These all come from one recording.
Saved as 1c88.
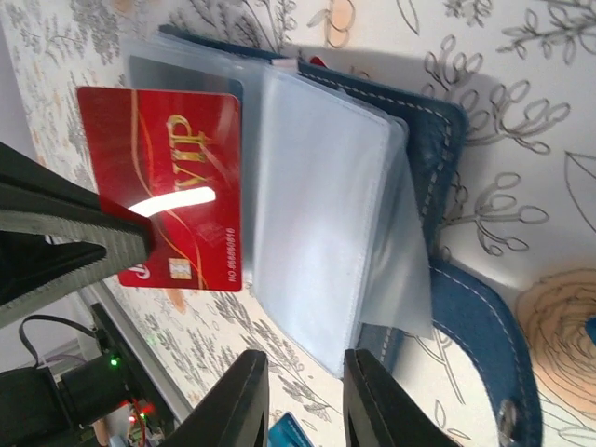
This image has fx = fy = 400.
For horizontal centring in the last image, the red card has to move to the right.
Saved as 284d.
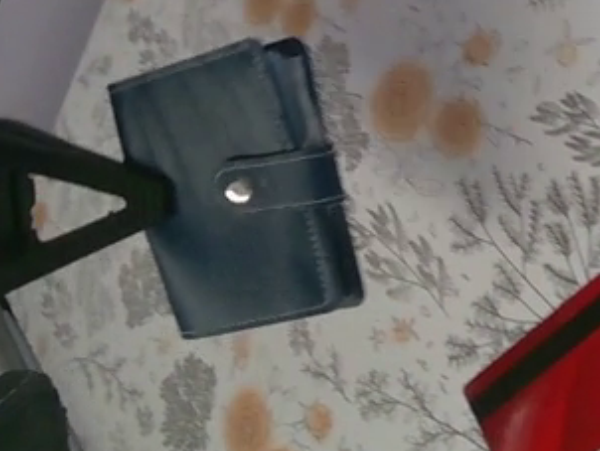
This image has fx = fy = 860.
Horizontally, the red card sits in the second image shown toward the right.
